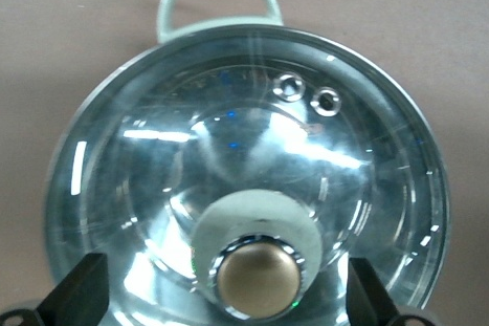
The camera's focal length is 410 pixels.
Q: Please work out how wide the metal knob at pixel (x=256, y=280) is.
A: approximately 3.9 cm
